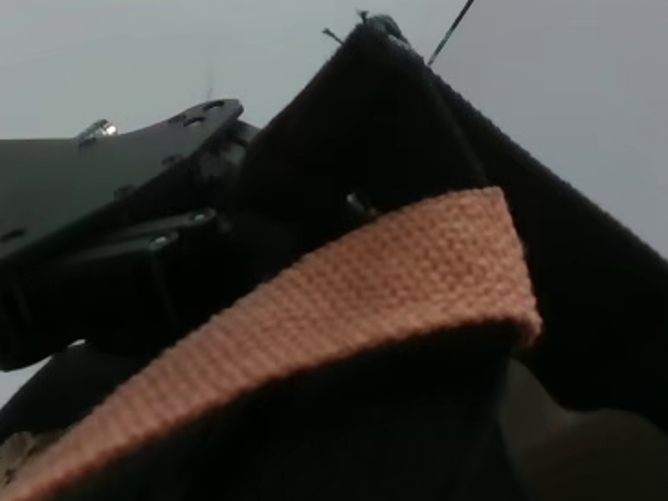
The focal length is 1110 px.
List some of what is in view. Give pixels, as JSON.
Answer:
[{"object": "bag", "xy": [612, 344]}]

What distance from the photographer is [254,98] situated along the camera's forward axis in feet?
2.986

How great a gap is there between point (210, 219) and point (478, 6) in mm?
816

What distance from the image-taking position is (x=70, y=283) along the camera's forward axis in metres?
0.219

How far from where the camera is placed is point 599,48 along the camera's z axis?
2.858 feet

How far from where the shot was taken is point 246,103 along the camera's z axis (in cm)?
90.7

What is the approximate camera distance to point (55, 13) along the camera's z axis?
809mm

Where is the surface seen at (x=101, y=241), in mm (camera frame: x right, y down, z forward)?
(-47, -2, 221)

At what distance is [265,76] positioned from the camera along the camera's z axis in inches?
35.85

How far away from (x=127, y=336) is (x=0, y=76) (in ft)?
2.065

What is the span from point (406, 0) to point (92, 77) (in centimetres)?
29.2

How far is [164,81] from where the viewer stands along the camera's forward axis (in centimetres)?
86.6

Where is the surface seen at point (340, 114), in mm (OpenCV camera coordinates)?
(1, -23, 186)

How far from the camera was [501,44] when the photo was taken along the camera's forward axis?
94.2 cm
